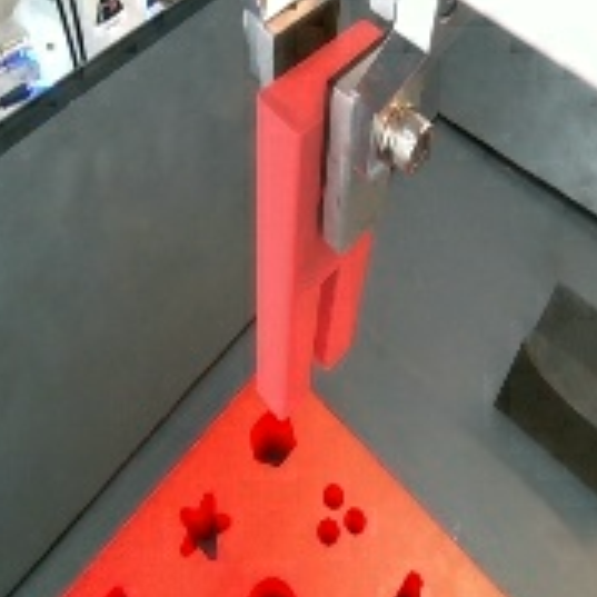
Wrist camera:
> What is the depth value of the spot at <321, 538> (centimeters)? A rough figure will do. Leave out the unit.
38
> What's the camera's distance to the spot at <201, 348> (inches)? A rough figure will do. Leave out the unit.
19
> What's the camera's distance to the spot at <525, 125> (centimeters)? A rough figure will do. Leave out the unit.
60
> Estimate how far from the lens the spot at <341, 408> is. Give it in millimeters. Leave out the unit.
470
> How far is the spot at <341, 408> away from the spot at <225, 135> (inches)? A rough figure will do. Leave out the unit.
9
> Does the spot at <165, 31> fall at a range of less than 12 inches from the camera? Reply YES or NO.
NO
